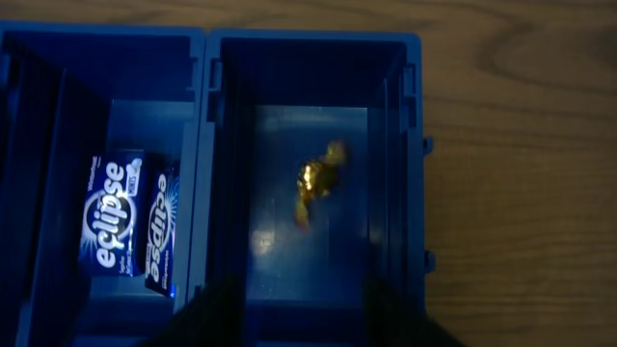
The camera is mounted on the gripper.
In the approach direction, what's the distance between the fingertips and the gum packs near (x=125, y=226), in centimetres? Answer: 7.5
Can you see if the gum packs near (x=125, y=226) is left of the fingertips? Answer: yes
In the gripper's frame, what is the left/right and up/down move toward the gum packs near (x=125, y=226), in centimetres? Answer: left 11.0; down 4.1
